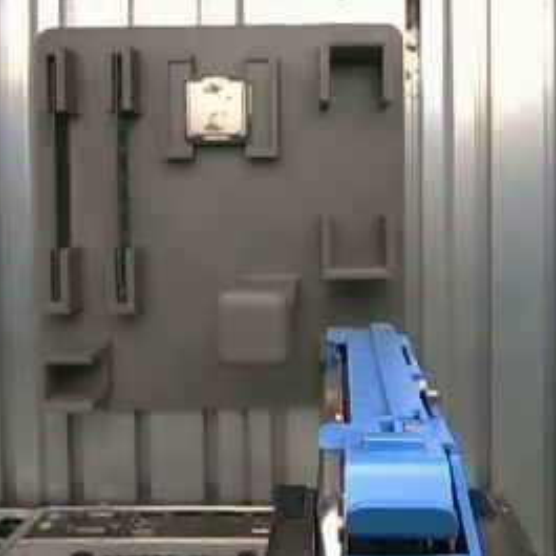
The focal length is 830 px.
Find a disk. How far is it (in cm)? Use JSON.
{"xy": [376, 397], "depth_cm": 18.7}
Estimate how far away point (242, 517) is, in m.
0.461
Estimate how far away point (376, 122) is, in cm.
47.0
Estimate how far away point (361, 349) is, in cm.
23.8
